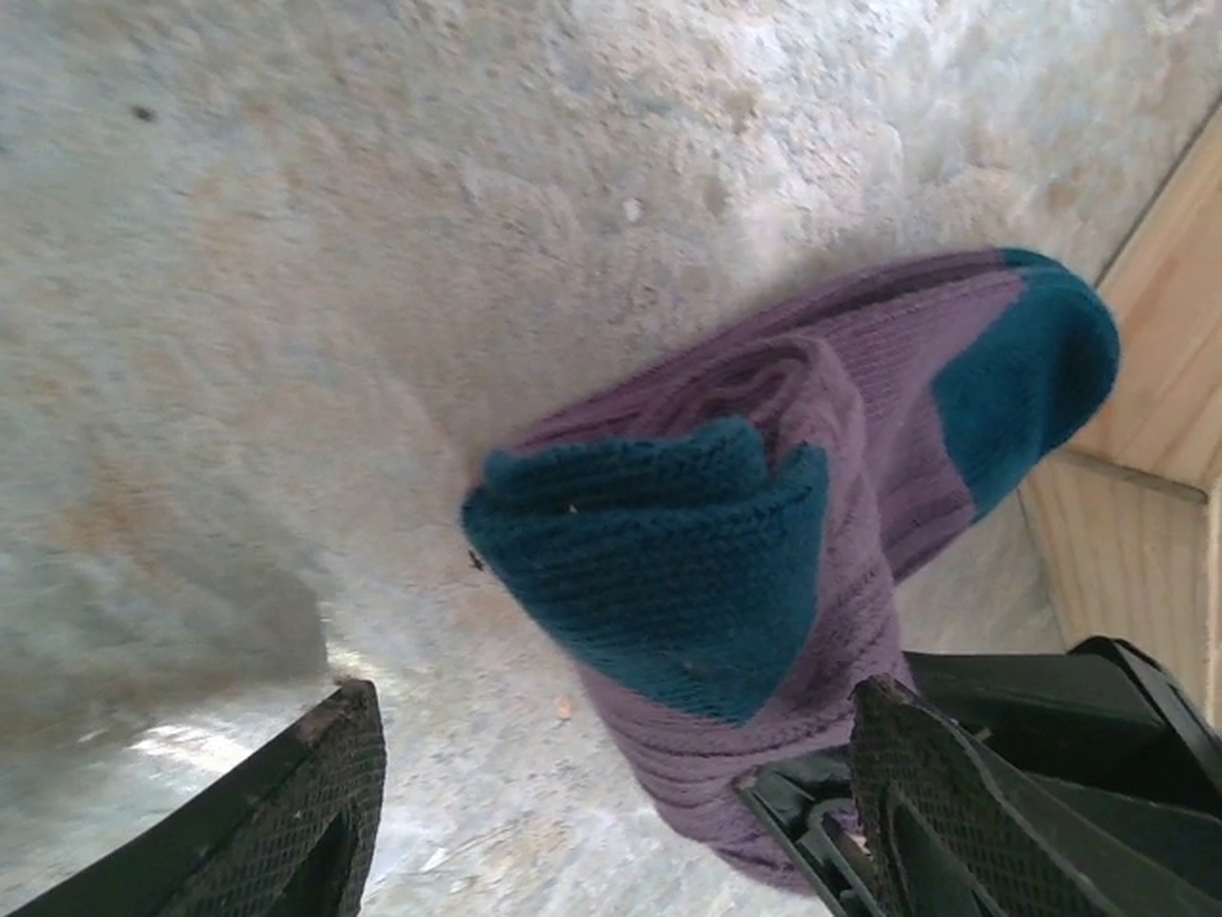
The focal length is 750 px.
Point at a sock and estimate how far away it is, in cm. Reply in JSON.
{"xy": [711, 526], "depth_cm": 8.9}
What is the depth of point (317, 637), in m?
0.100
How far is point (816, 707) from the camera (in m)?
0.112
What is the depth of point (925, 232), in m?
0.155
